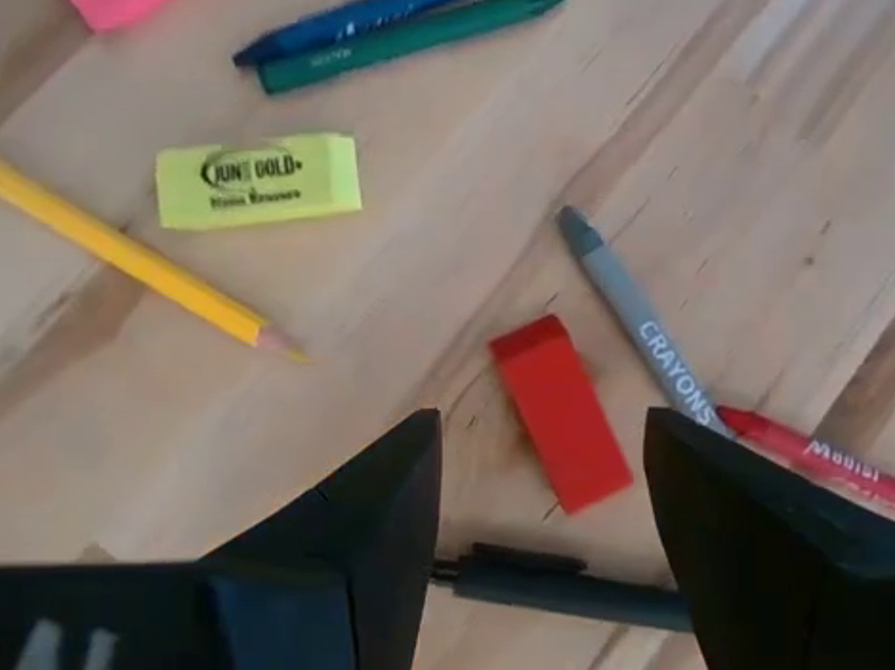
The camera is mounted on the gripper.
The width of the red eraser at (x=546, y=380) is 0.019 metres.
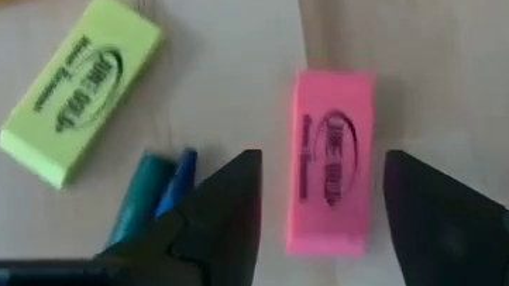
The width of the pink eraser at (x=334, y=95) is 0.020 metres.
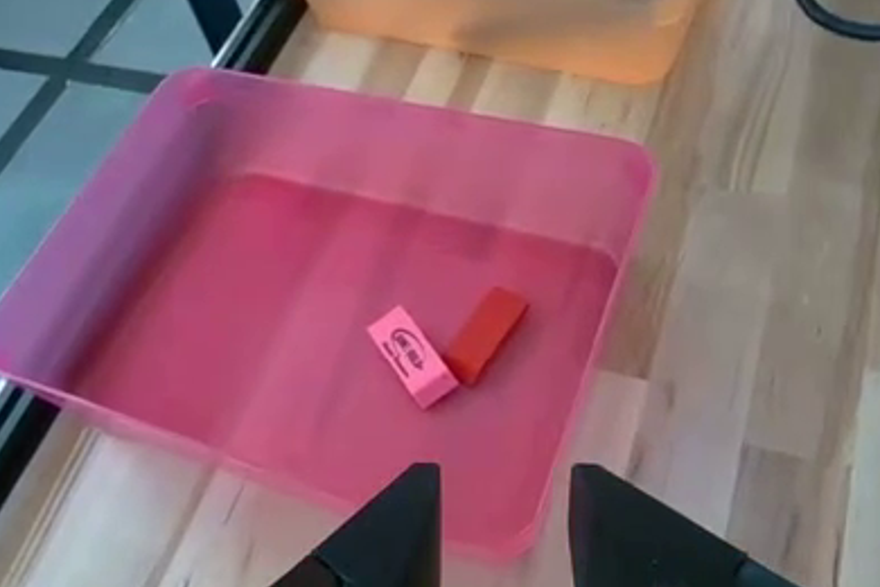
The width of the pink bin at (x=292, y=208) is 0.260 metres.
